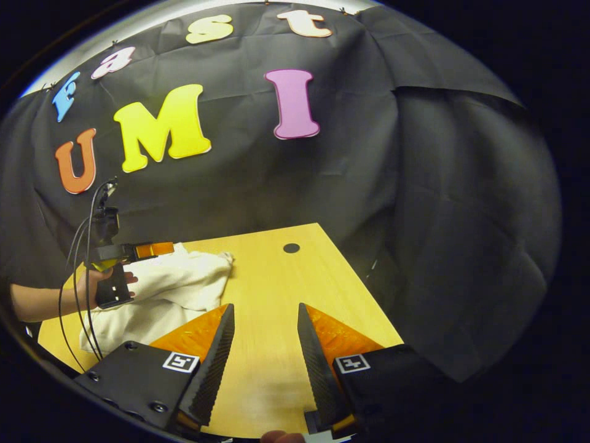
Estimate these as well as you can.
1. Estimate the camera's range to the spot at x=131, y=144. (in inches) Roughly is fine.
18 in
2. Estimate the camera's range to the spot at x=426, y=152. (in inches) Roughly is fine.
21 in
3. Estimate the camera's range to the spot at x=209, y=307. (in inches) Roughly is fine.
14 in
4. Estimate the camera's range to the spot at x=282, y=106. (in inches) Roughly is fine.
22 in
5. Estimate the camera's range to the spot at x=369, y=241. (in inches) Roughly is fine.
35 in
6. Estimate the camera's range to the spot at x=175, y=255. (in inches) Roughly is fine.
23 in
